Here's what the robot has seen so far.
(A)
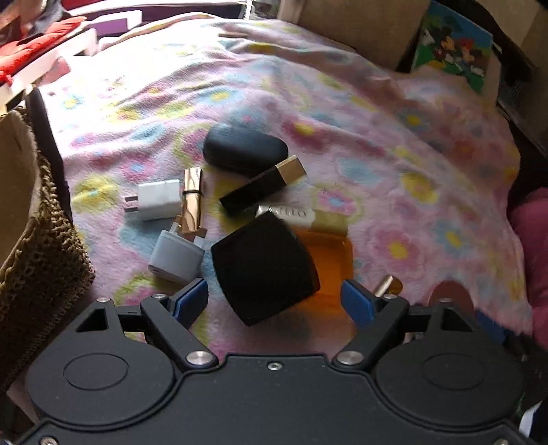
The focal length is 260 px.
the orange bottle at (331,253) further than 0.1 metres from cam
Yes.

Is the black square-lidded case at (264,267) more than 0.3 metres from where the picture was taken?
No.

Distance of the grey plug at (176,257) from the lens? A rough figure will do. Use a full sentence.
In this image, the depth of the grey plug at (176,257) is roughly 0.17 metres.

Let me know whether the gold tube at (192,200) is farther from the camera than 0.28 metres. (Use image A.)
No.

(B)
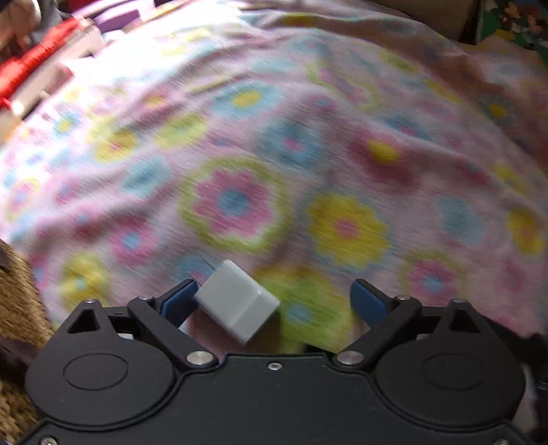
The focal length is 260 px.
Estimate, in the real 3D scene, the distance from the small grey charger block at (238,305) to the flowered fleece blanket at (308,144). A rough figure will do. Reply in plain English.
Straight-line distance, the small grey charger block at (238,305) to the flowered fleece blanket at (308,144): 0.13 metres.

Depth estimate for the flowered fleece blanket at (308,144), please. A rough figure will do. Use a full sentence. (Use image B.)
From the lens, the flowered fleece blanket at (308,144) is about 0.19 metres away.

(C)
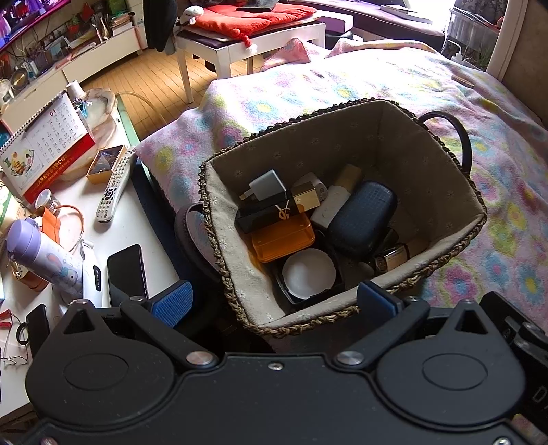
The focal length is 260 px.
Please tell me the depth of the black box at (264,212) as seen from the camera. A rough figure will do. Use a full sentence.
The camera is separated from the black box at (264,212) by 0.25 metres.

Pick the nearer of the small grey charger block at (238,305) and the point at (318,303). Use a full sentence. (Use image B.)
The small grey charger block at (238,305) and the point at (318,303) differ in depth, and the closer of them is the small grey charger block at (238,305).

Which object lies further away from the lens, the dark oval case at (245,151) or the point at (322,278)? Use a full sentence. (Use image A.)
Ranking the dark oval case at (245,151) and the point at (322,278) by depth, the farther comes out as the dark oval case at (245,151).

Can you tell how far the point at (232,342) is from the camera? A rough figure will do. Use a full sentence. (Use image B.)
Measured from the camera, the point at (232,342) is 0.14 metres away.

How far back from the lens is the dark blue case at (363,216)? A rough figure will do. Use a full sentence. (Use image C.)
From where the picture was taken, the dark blue case at (363,216) is about 0.24 metres away.

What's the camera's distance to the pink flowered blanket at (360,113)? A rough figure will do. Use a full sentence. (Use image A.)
In camera coordinates, the pink flowered blanket at (360,113) has a depth of 0.38 metres.

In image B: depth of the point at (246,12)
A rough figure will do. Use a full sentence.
The point at (246,12) appears at a camera distance of 0.35 metres.

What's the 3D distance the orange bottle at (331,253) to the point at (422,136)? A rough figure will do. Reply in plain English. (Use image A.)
Straight-line distance, the orange bottle at (331,253) to the point at (422,136): 0.40 metres.

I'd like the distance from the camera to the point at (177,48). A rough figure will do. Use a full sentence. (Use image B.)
In camera coordinates, the point at (177,48) has a depth of 0.32 metres.

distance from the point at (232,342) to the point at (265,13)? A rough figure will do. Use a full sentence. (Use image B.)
Going straight from the point at (232,342) to the point at (265,13) covers 0.48 metres.

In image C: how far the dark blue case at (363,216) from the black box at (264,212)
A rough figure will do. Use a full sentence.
In the real scene, the dark blue case at (363,216) and the black box at (264,212) are separated by 0.10 metres, point to point.

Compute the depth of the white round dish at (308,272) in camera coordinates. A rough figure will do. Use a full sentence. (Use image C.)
Looking through the camera, the white round dish at (308,272) is about 0.26 metres away.

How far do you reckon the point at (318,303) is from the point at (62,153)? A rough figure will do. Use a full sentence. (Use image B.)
The segment joining the point at (318,303) and the point at (62,153) has a length of 0.35 metres.

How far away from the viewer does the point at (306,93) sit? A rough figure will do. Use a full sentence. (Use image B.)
The point at (306,93) has a depth from the camera of 0.20 metres.

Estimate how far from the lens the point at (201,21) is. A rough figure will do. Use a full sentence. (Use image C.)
The range from the camera to the point at (201,21) is 0.63 metres.

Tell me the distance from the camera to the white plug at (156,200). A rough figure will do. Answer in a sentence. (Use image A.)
The distance from the camera to the white plug at (156,200) comes out to 0.21 metres.

